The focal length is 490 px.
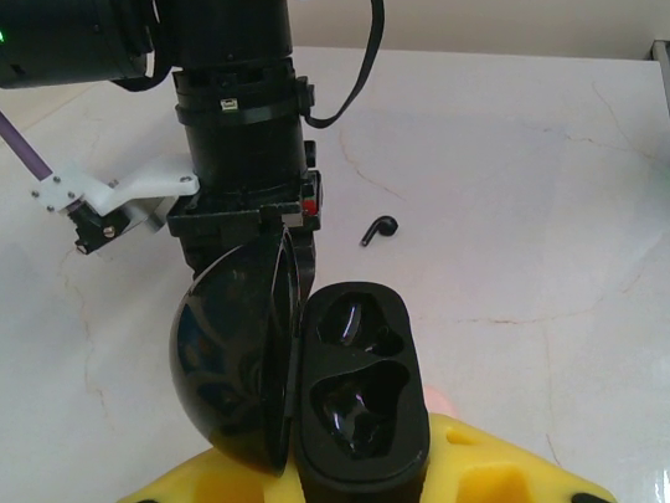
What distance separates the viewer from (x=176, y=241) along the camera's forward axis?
410mm

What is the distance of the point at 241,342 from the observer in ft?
0.23

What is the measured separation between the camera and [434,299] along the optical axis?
1.081 feet

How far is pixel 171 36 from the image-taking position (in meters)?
0.21

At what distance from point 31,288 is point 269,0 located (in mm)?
306

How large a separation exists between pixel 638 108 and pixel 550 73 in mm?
113

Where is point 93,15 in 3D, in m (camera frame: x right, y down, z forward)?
(-0.092, -0.090, 0.192)

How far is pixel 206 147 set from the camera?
0.23 m

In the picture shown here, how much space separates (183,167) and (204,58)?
0.06 meters

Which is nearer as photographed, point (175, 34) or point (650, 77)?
point (175, 34)

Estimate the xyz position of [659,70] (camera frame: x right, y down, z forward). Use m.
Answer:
(0.366, -0.204, 0.532)

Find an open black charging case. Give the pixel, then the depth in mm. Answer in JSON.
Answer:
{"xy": [360, 401], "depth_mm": 84}

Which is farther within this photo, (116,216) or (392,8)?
(392,8)

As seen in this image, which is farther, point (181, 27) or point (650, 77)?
point (650, 77)

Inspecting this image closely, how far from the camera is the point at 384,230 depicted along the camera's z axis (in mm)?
382

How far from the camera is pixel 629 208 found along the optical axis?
0.37 m

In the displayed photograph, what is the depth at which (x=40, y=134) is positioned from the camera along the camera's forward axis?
1.932 feet

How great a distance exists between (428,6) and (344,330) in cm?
67.4
